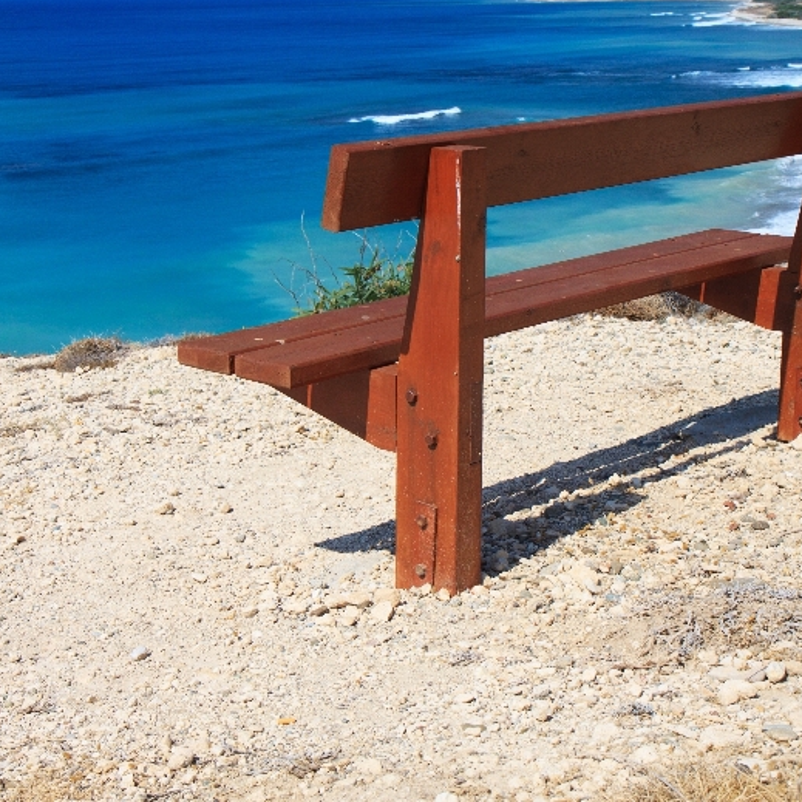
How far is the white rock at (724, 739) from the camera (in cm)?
261.7
